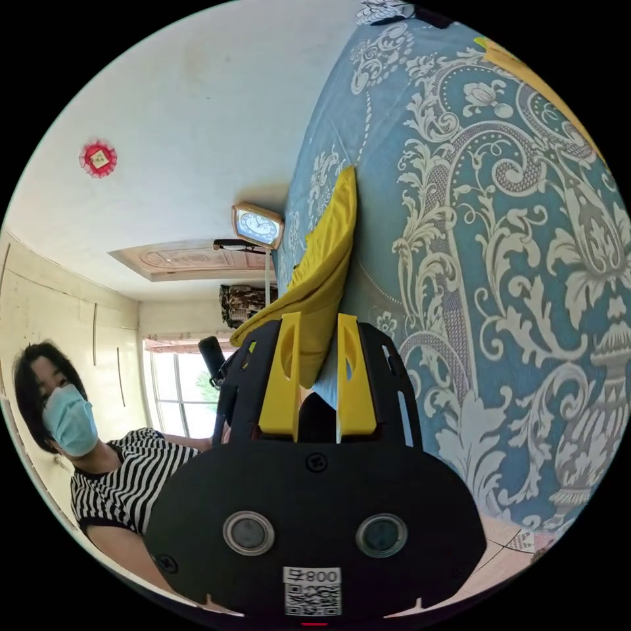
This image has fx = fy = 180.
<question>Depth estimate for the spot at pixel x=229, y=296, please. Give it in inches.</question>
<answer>approx. 110.2 inches</answer>
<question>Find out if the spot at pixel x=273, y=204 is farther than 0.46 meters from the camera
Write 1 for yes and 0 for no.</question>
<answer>1</answer>
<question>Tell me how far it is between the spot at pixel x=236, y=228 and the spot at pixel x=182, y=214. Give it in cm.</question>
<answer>approx. 46.9 centimeters</answer>
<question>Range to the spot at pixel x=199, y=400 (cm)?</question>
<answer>approx. 351.0 centimeters</answer>
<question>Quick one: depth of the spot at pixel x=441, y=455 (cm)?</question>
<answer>approx. 12.8 centimeters</answer>
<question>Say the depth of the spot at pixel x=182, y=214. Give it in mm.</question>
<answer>approx. 1047 millimeters</answer>
